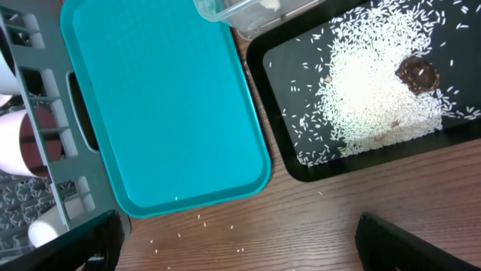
In gripper-forward terms, how far away is the teal tray @ <154, 57> from the tips (inches)? about 13.2 in
in my own camera frame should I move up or down so I'm pointing straight at the brown food scrap @ <416, 72> up
Which direction and how far sideways to align the fingertips with the black tray @ <461, 131> (inches)? right 9.2 in
What's the depth of the black tray @ <461, 131> in this frame (inches)? about 10.0 in
How far forward of the tool tip is the brown food scrap @ <416, 72>, along the tool axis (inches)? about 7.3 in
How far sideways must you move the gripper to be aligned with the teal tray @ <154, 57> (inches)? left 5.4 in
